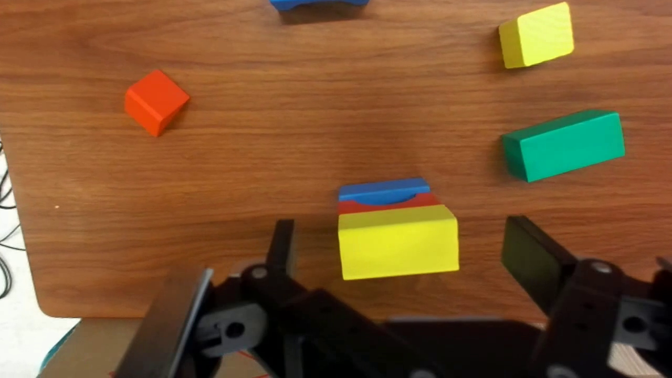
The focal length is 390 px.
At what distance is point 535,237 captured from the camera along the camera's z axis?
137mm

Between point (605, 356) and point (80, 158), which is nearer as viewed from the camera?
point (605, 356)

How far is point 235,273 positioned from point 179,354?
224 mm

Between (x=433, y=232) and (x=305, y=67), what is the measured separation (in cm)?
14.4

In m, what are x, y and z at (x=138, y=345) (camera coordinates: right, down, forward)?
(-0.044, 0.034, 0.085)

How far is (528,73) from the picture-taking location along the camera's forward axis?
10.05 inches

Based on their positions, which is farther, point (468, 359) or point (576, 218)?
point (576, 218)

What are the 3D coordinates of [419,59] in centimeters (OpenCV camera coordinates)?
(5.5, -8.7, 25.6)

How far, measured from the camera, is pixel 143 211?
29.5 cm

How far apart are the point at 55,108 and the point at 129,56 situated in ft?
0.228

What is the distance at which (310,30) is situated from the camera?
0.255m

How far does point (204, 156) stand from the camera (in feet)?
0.924

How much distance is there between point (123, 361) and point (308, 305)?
0.133 ft

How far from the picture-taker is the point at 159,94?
25.8cm

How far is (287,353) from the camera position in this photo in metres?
0.096

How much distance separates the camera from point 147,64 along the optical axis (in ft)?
0.873

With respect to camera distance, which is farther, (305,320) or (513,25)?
(513,25)

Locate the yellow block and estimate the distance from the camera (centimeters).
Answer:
(399, 249), 19.3 centimeters
